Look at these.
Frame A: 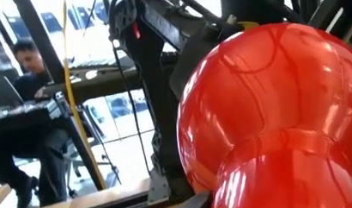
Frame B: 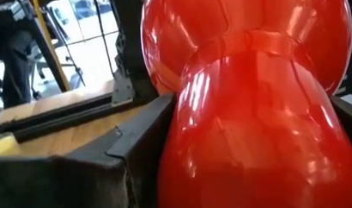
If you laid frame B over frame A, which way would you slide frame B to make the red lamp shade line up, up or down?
Down
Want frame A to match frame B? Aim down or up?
Down
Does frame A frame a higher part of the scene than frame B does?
Yes
